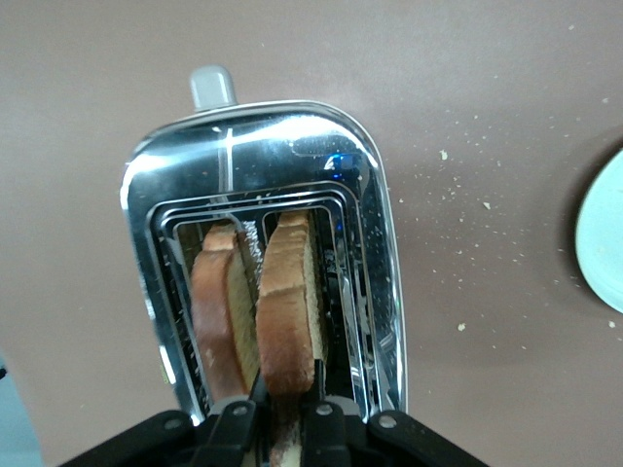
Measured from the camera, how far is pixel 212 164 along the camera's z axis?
7.70 inches

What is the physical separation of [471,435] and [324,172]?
1.353 ft

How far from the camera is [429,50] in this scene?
333 millimetres

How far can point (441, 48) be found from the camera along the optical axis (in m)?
0.332

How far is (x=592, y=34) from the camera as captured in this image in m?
0.318

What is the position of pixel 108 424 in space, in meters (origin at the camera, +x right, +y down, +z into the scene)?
(-0.273, 0.249, 0.496)

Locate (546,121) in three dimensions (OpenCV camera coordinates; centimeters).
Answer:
(21.1, -10.6, 34.0)

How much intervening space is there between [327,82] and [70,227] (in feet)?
1.052

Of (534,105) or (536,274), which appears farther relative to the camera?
(536,274)

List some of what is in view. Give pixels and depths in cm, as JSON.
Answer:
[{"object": "bread slice", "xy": [288, 303], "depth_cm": 14.0}]

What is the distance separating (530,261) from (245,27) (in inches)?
14.00

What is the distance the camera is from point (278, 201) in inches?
7.81

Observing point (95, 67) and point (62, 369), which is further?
point (62, 369)

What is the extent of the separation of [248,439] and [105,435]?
523mm

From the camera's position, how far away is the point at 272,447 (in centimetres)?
13.3

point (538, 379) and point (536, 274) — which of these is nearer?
point (536, 274)

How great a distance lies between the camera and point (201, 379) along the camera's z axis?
0.784 ft

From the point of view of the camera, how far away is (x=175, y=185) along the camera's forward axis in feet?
0.659
